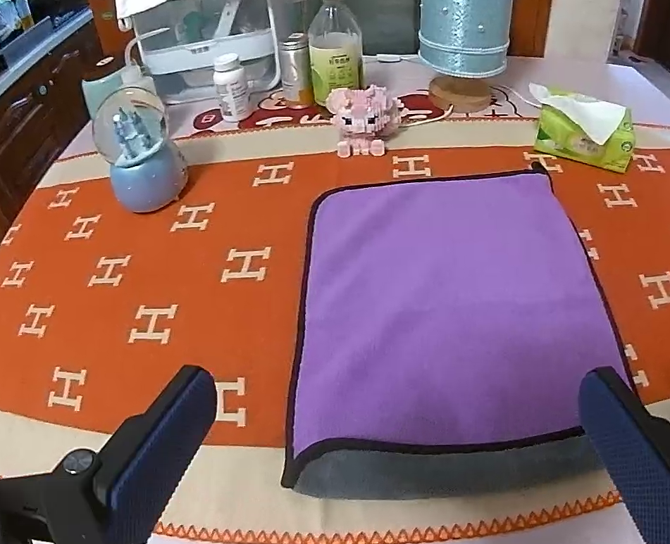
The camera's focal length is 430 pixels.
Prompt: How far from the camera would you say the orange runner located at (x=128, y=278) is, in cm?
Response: 44.7 cm or so.

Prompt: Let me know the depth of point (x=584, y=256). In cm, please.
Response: About 39.0 cm.

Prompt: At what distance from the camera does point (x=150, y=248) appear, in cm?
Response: About 47.4 cm.

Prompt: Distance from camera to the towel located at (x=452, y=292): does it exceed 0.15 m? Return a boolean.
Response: True

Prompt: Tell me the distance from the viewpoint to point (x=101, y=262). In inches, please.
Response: That's 18.5 in.

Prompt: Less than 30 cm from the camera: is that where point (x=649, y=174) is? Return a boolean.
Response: False

